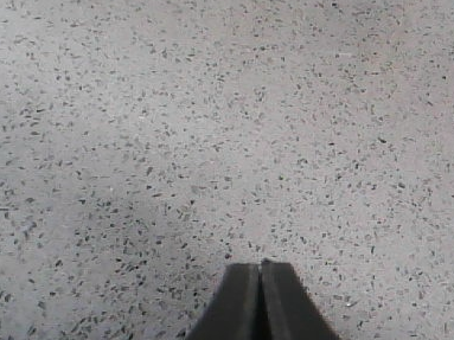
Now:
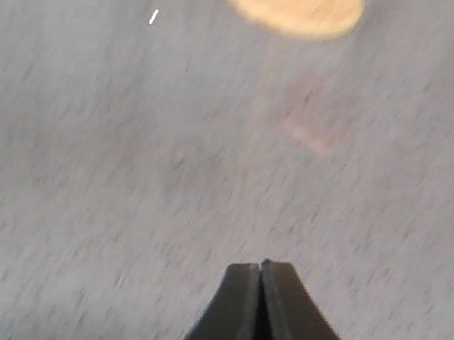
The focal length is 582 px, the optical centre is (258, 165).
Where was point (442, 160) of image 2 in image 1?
out of view
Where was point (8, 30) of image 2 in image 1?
out of view
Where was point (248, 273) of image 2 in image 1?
on the gripper
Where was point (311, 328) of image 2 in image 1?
on the gripper
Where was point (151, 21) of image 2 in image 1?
out of view
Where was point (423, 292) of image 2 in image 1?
out of view
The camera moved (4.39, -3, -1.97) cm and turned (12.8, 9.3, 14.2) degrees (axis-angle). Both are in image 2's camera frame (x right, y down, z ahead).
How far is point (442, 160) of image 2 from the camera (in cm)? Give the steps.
In image 1: out of view, so can't triangulate
Depth by eye ≈ 43.2 cm
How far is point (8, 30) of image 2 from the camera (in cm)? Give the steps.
In image 1: out of view, so can't triangulate
Depth by eye ≈ 42.9 cm
